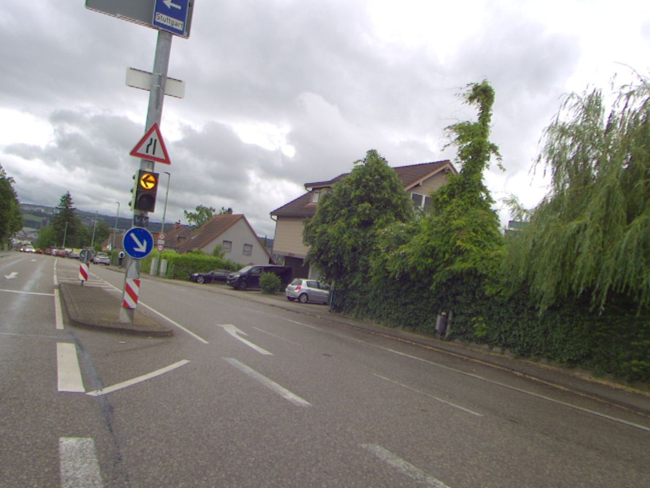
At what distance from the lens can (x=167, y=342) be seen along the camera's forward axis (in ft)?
34.2

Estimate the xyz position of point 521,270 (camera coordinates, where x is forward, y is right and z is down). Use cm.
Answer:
(1563, 538, 71)

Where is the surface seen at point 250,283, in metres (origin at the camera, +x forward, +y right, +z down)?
(41.06, -5.44, 2.81)

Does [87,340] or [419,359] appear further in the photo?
[419,359]

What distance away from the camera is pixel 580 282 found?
14.0m

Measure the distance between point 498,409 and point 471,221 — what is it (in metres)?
11.5

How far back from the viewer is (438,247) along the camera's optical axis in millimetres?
19837

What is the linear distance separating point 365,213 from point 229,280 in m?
18.1

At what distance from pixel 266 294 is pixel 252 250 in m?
19.8

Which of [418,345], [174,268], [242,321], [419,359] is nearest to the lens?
[419,359]

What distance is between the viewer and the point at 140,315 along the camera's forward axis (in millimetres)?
13105

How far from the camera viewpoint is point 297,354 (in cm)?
1158

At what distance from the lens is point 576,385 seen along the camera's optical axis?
13668 mm

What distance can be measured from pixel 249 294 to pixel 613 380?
27.6 metres

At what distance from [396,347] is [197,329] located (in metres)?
6.38

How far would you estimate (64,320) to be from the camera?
11.3 m

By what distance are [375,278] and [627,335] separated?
12.2 metres

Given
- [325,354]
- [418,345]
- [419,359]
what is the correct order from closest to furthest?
[325,354] → [419,359] → [418,345]

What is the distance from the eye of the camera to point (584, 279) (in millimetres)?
13209

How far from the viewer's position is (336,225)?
2608 centimetres

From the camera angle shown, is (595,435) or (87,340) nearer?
(595,435)

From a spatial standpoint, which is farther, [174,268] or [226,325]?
[174,268]

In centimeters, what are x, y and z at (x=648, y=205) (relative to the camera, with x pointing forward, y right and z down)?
(1354, 757, -84)
